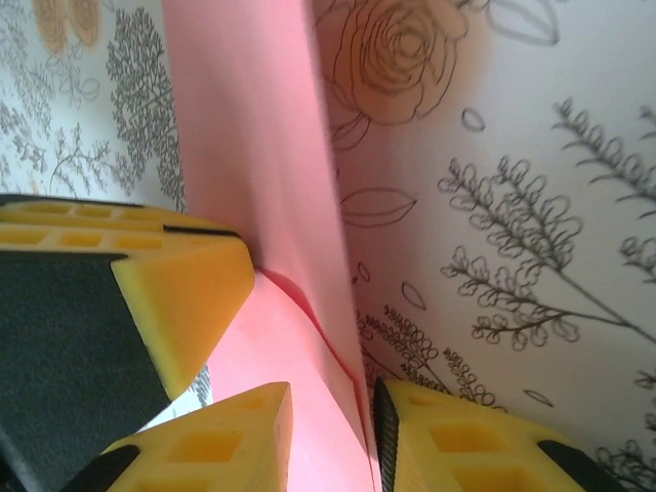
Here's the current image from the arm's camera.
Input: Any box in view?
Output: Nope.
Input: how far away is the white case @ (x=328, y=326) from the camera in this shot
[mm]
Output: Not visible.
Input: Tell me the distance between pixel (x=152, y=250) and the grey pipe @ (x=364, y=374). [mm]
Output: Not visible.
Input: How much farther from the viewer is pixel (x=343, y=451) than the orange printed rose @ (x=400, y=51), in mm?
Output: 36 millimetres.
